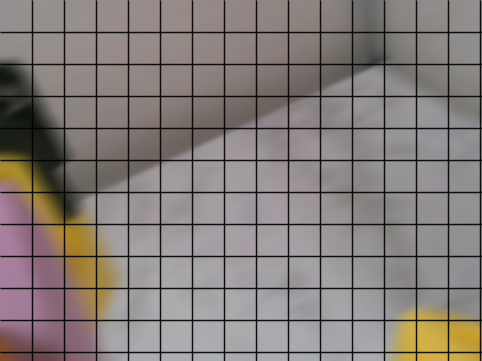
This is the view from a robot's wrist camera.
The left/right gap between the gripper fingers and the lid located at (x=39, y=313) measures 2.9 cm to the left.
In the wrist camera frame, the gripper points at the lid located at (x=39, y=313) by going up.
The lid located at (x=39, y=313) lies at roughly 8.3 cm from the camera.
